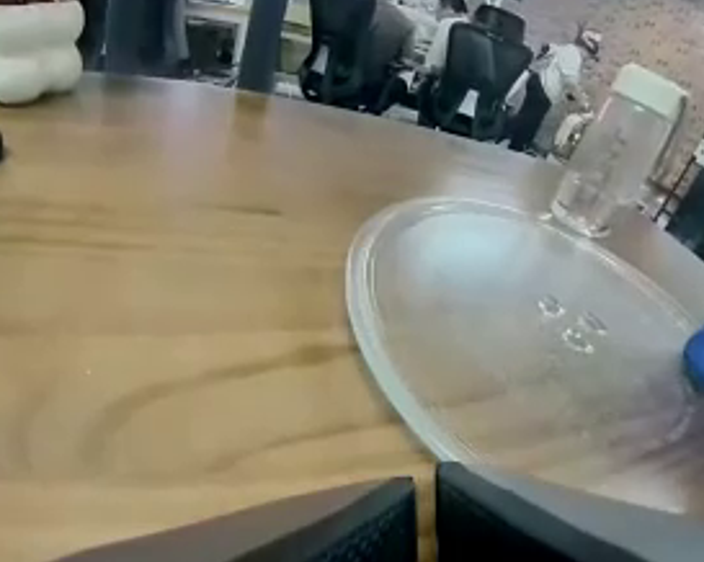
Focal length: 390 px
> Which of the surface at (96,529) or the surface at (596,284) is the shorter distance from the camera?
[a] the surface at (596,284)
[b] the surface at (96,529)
b
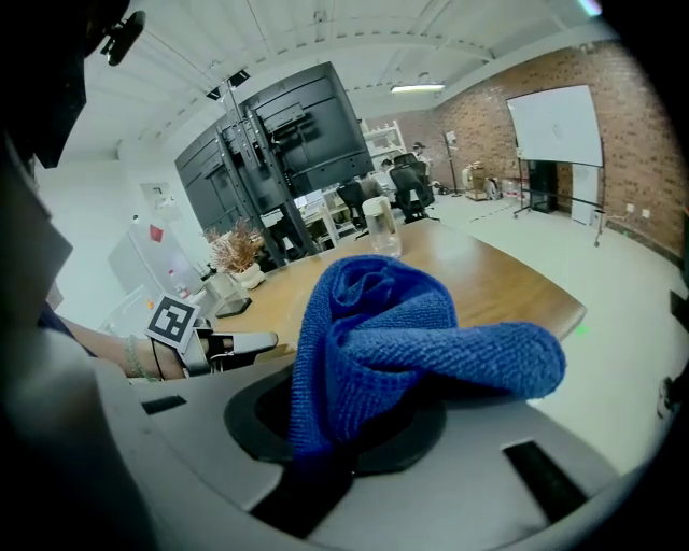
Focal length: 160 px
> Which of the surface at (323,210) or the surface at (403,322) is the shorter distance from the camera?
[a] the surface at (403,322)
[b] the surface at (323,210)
a
